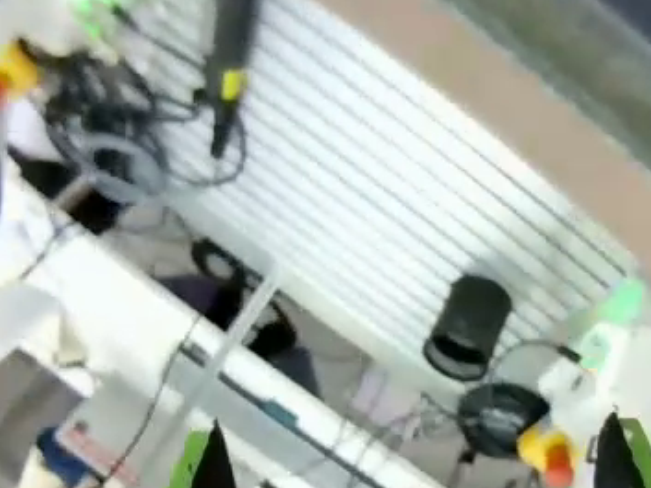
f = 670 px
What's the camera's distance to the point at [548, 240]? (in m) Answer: Looks like 0.696 m.
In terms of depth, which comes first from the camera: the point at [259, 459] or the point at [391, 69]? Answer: The point at [391, 69], I think.
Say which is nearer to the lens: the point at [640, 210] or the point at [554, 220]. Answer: I'd say the point at [640, 210].
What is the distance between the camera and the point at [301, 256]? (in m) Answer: Around 0.914 m.
